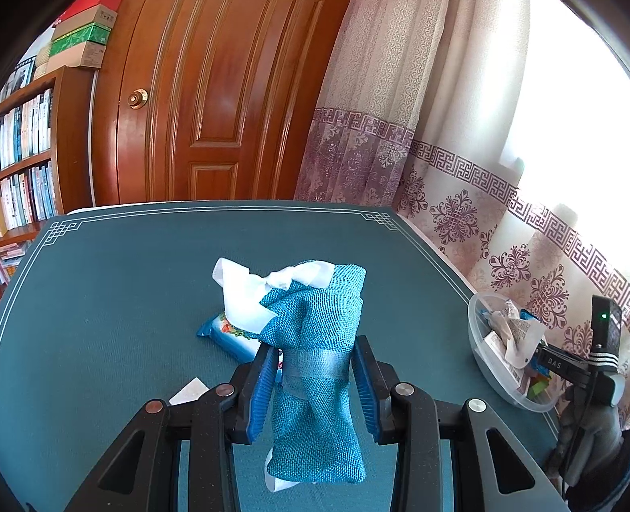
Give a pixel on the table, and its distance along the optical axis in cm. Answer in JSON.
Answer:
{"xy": [114, 297], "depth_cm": 20.4}

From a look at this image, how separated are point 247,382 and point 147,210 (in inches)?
15.79

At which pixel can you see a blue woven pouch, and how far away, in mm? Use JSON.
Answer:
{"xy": [320, 357], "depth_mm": 92}

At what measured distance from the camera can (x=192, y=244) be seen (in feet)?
1.011

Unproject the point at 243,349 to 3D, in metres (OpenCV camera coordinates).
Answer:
(-0.060, 0.076, 0.188)

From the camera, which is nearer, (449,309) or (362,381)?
(362,381)

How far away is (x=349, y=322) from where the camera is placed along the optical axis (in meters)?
0.101

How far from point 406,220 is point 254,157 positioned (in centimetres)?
60.5

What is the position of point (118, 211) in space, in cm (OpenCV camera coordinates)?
(-34.4, -8.8, 32.9)

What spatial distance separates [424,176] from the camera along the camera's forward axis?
525 millimetres

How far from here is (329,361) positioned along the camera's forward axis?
0.091m

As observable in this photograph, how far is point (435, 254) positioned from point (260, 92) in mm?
769

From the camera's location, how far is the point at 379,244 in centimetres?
43.1

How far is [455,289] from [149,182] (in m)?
0.978

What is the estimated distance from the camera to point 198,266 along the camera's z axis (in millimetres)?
279

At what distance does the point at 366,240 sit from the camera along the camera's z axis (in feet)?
1.413

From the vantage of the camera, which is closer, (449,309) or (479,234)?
(449,309)

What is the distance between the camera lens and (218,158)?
0.806 metres
